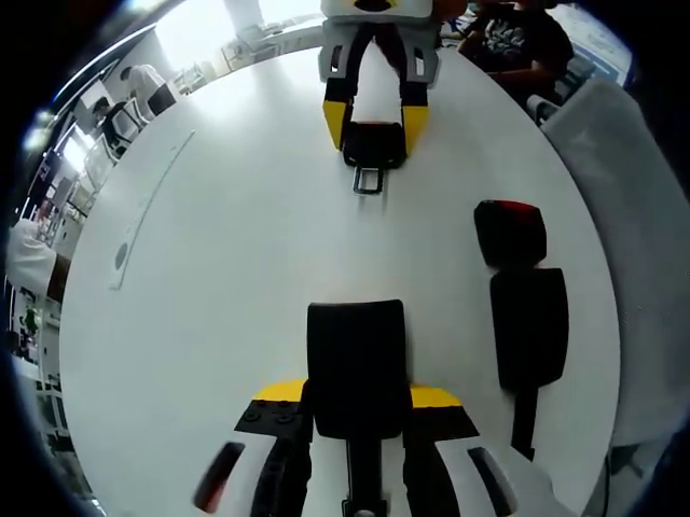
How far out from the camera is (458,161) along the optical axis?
0.566ft

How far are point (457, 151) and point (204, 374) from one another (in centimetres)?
28.7

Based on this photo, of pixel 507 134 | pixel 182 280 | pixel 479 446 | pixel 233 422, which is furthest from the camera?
pixel 507 134

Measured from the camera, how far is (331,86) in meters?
0.143

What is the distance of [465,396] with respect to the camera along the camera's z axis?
113 mm

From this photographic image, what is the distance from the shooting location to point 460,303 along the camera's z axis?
0.133 m

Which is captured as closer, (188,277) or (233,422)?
(233,422)

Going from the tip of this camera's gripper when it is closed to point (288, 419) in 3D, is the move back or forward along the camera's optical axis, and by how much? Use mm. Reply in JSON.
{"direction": "back", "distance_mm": 48}

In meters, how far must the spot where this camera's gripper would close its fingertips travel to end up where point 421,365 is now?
0.038

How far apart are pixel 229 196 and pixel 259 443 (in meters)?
0.202

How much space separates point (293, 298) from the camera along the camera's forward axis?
14.5 centimetres

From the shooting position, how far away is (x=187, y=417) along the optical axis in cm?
12.0

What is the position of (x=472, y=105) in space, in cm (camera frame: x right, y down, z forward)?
(15.9, -22.4, 20.9)

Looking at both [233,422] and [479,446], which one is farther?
[233,422]

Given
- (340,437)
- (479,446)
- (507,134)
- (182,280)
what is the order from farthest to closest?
(507,134) > (182,280) > (340,437) > (479,446)

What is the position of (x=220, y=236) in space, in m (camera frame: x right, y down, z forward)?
(-0.112, -0.032, 0.169)

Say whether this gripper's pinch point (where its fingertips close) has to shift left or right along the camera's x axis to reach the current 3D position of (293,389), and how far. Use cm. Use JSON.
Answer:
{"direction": "left", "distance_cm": 3.0}

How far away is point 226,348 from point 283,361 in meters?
0.045

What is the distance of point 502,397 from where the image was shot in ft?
0.354

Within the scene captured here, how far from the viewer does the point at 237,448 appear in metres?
0.048

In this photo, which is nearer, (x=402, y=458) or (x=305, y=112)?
(x=402, y=458)

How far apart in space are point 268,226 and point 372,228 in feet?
0.259

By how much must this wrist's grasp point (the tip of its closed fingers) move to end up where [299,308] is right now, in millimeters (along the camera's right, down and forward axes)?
(-37, -36, 27)

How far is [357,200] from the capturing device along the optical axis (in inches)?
6.51

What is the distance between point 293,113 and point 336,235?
19.2 centimetres

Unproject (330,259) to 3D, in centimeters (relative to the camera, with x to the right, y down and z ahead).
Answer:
(-1.4, -1.0, 15.1)

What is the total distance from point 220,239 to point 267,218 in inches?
1.83
